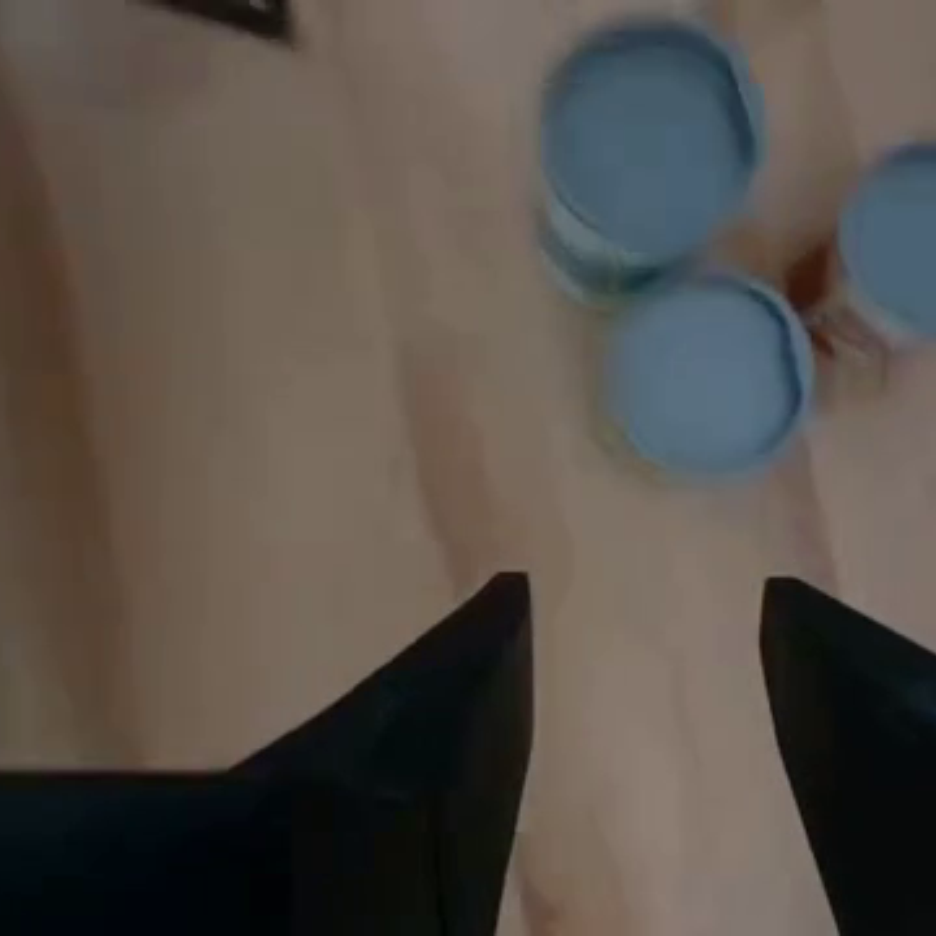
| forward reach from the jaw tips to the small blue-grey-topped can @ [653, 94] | 16.3 cm. |
